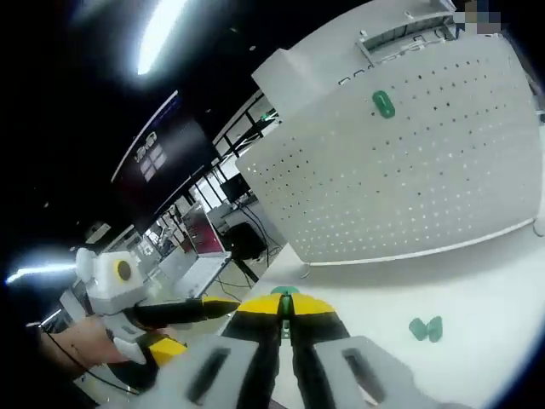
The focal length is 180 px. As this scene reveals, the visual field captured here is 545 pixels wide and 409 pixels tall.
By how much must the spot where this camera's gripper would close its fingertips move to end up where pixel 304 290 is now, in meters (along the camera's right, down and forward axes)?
(0.045, 0.165, 0.319)

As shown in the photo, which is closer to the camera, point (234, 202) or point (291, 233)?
point (291, 233)

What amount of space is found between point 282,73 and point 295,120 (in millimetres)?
2755

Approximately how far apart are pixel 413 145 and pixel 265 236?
261.1 centimetres

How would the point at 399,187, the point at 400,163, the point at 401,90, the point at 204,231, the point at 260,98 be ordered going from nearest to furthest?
1. the point at 401,90
2. the point at 400,163
3. the point at 399,187
4. the point at 204,231
5. the point at 260,98

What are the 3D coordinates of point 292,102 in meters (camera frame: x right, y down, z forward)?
(0.139, -1.650, 2.449)

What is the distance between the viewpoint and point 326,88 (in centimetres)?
217.9

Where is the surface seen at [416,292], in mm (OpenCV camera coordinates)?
(250, 157, 242)

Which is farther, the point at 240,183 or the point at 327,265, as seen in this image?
the point at 240,183

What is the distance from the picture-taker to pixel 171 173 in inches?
23.06

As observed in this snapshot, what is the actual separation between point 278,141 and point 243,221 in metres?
2.521

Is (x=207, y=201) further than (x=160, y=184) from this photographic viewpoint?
Yes

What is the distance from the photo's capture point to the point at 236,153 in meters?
4.770

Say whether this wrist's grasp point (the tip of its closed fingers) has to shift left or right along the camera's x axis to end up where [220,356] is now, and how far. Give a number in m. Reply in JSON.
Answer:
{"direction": "left", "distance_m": 0.033}

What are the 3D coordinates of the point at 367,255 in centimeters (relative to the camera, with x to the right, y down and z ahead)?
(20.1, 11.1, 38.8)

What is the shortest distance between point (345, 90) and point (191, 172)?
22.16 inches

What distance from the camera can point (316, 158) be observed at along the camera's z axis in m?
0.325

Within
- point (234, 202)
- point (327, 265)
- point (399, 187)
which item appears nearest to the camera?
point (399, 187)

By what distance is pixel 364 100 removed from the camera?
21.9 cm

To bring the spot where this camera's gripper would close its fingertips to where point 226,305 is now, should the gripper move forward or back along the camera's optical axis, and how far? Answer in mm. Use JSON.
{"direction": "forward", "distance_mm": 69}

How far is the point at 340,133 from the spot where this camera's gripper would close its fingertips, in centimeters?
24.8

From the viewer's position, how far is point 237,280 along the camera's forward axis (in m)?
2.454

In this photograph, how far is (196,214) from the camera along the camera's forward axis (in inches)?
28.24

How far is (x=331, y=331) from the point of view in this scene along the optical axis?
6.2cm

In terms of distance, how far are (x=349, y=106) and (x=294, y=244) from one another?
1.268 feet

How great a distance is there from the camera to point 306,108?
27.7 centimetres

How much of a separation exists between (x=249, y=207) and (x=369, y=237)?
233.9 centimetres
